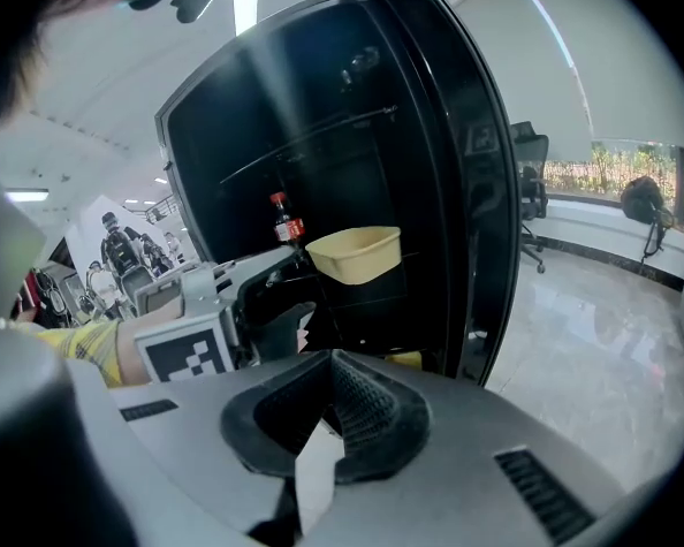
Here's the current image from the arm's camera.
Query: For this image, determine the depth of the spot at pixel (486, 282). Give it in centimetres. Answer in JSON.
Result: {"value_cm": 12.9}
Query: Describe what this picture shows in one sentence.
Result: A wide-angle view from a gripper shows a glossy black cabinet-like object with a red-capped bottle and a pale yellow tub in front of it, another gripper with a black-and-white marker on the left, and a bright room with an office chair and a backpack on the right.
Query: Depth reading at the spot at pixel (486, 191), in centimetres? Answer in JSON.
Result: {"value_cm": 9.8}
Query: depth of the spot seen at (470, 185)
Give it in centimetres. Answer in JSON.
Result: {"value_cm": 10.1}
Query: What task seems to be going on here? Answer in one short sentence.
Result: Someone seems to be using a hand-held gripper to handle items in a black cabinet or appliance.
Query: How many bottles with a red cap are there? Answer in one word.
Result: One
